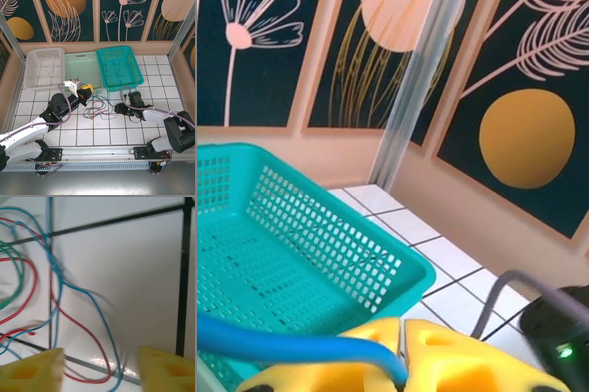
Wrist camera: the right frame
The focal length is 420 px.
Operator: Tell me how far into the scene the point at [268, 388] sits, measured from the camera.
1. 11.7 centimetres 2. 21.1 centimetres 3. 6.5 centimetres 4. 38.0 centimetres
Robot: 3
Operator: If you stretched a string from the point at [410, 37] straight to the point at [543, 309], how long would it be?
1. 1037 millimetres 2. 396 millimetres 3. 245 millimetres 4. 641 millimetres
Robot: 4
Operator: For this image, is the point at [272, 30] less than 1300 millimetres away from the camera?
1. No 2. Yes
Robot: 2
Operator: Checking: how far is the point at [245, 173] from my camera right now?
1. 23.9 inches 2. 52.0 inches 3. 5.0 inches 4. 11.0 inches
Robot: 1
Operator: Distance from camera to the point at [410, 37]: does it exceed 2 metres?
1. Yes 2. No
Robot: 2
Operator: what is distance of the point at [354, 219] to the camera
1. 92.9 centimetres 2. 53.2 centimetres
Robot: 2
